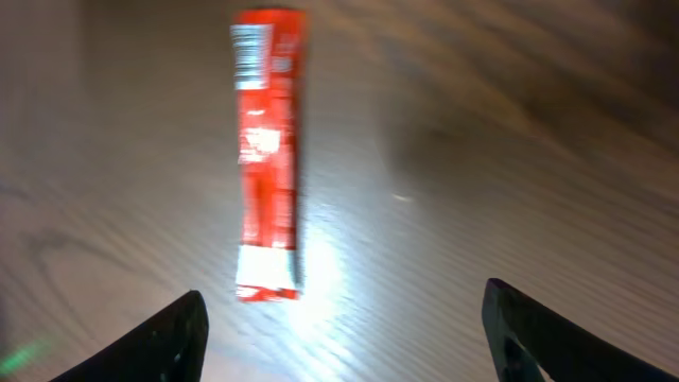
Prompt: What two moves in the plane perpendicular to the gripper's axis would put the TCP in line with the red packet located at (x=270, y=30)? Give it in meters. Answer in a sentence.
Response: The in-plane displacement from the gripper axis to the red packet located at (x=270, y=30) amounts to 0.033 meters left and 0.072 meters up.

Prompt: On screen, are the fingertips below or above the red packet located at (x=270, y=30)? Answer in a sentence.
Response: The fingertips appear below the red packet located at (x=270, y=30) in the image.

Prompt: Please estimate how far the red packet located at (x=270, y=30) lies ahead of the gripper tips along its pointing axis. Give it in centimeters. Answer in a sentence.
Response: In the pointing direction, the distance still to close between the jaws and the red packet located at (x=270, y=30) is 11.4 centimeters.

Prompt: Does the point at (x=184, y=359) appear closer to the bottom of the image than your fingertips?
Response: Yes.

